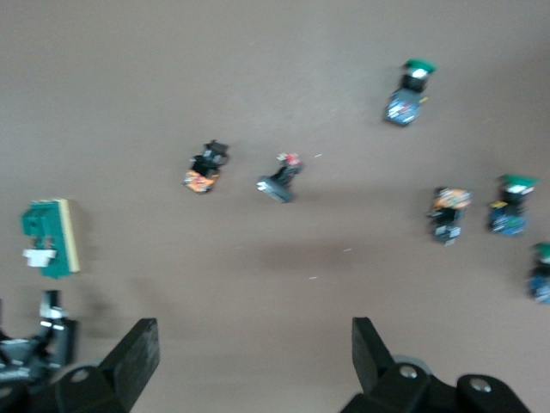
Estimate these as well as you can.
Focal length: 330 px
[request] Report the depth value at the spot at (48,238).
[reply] ~49.9 cm.
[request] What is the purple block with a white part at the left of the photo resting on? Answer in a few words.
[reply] The block is green, not purple; it's on a grey-brown surface.
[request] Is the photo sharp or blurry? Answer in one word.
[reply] Blurry
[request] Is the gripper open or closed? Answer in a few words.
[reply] Open, with its fingers apart.
